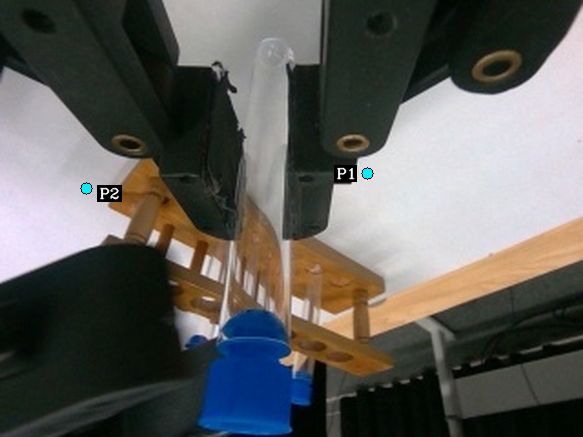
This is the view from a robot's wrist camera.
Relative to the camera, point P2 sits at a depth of 304 mm.
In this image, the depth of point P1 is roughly 277 mm.
